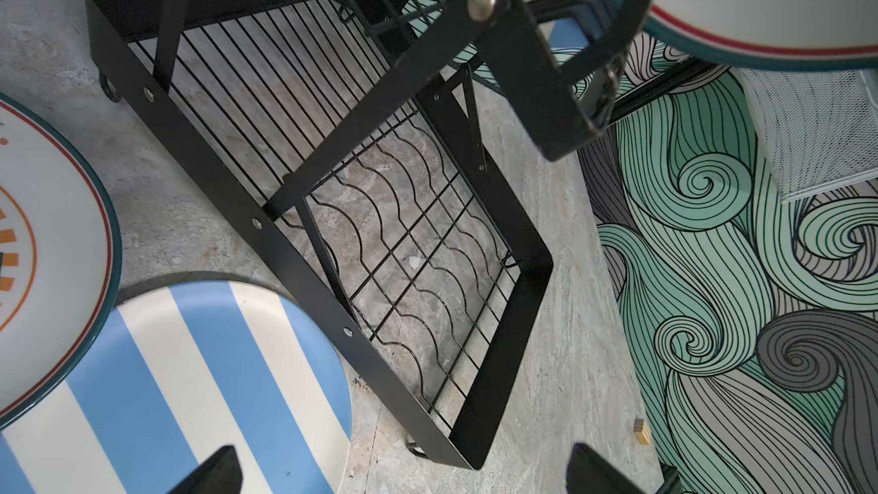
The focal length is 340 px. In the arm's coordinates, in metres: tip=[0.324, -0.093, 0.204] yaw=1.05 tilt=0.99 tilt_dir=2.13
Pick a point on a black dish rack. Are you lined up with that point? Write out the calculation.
Black dish rack: at (274, 63)
Going straight down, the gripper lands at: (241, 427)
Gap right in the image: about -0.017 m, ignoring height (the point only appears right of the landing spot because of the viewpoint)
Gap up in the image: about 0.299 m
Image right, in the arm's axes = (cos(yaw), sin(yaw)) = (cos(1.05), sin(1.05)) = (0.498, 0.867)
Image up, in the arm's axes = (-sin(yaw), cos(yaw)) = (-0.867, 0.498)
Move = gap right * image right + gap up * image up = -0.017 * (0.498, 0.867) + 0.299 * (-0.867, 0.498) = (-0.268, 0.134) m
New position = tip + move = (0.324, -0.093) + (-0.268, 0.134) = (0.056, 0.041) m
Length of the move = sqrt((-0.268)^2 + 0.134^2) = 0.300 m
Lined up (within 0.02 m)? 0.300 >= 0.02, so no
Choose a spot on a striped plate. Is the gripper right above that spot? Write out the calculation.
Striped plate: at (207, 367)
Going straight down, the gripper lands at: (241, 427)
Gap right in the image: about -0.027 m
Gap up in the image: about 0.037 m
Image right, in the arm's axes = (cos(yaw), sin(yaw)) = (cos(1.05), sin(1.05)) = (0.498, 0.867)
Image up, in the arm's axes = (-sin(yaw), cos(yaw)) = (-0.867, 0.498)
Move = gap right * image right + gap up * image up = -0.027 * (0.498, 0.867) + 0.037 * (-0.867, 0.498) = (-0.046, -0.005) m
New position = tip + move = (0.324, -0.093) + (-0.046, -0.005) = (0.278, -0.098) m
Length of the move = sqrt((-0.046)^2 + (-0.005)^2) = 0.046 m
Lined up (within 0.02 m)? 0.046 >= 0.02, so no
